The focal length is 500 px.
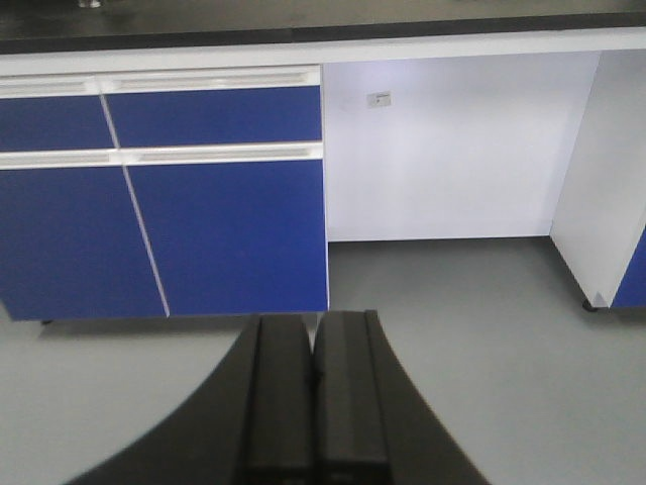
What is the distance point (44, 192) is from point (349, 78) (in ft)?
2.382

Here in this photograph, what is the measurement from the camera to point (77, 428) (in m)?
1.086

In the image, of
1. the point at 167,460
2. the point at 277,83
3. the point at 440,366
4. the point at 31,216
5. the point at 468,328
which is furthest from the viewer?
the point at 468,328

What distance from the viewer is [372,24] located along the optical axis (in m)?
0.796

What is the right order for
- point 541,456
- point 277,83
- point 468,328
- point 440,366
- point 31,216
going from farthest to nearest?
point 468,328 → point 440,366 → point 31,216 → point 541,456 → point 277,83

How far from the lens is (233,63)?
84.9 cm

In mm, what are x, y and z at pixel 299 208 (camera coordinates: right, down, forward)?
(-28, -25, 1028)

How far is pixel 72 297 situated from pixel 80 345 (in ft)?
0.555

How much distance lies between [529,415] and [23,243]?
1140 millimetres

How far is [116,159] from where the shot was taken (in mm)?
969

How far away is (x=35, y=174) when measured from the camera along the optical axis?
99.0 centimetres

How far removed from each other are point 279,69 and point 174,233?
432mm

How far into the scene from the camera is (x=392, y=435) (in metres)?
0.075

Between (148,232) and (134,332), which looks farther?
(134,332)

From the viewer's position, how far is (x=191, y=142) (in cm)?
94.7

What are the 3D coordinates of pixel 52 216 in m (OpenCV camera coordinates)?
(-0.545, -0.008, 1.050)

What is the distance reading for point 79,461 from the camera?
1024 mm

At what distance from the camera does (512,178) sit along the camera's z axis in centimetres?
137.4

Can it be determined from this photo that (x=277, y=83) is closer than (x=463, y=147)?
Yes

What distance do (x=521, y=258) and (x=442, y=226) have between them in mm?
240

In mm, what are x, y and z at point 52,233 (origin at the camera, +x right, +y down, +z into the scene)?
(-559, 28, 1077)

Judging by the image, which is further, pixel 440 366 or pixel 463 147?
pixel 463 147

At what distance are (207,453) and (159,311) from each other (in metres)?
1.211
